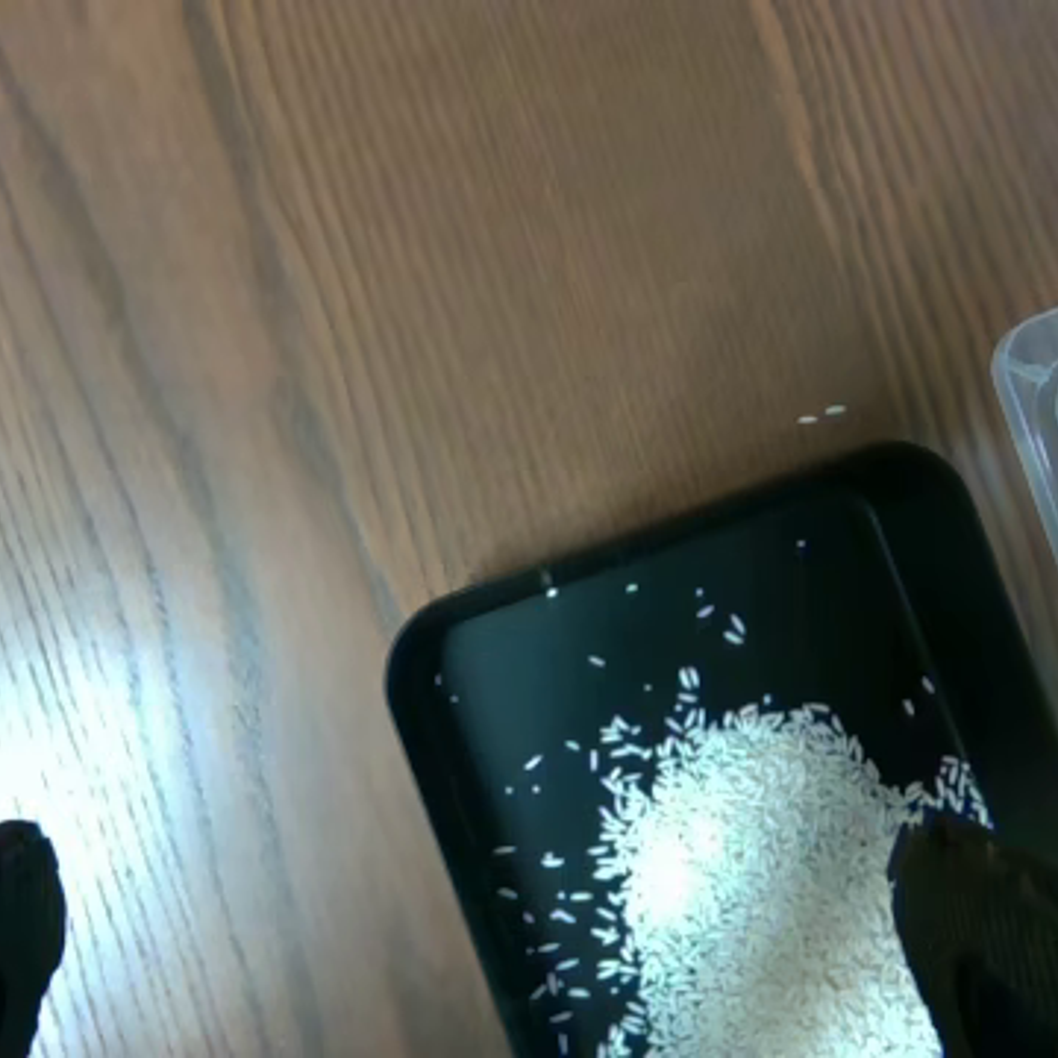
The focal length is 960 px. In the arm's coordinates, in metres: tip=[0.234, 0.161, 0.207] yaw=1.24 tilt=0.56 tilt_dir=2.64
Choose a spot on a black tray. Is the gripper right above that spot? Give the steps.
Black tray: pixel (847, 559)
Spot straight below the gripper: (395, 696)
Gap right in the image ~ 0.153 m
Gap up in the image ~ 0.045 m
Image right, in the arm's axes = (cos(yaw), sin(yaw)) = (cos(1.24), sin(1.24)) = (0.325, 0.946)
Image up, in the arm's axes = (-sin(yaw), cos(yaw)) = (-0.946, 0.325)
Move = gap right * image right + gap up * image up = 0.153 * (0.325, 0.946) + 0.045 * (-0.946, 0.325) = (0.007, 0.159) m
Goal = tip + move = (0.234, 0.161) + (0.007, 0.159) = (0.241, 0.320) m
Length of the move = sqrt(0.007**2 + 0.159**2) = 0.159 m
Lined up (within 0.02 m)? 0.159 >= 0.02, so no
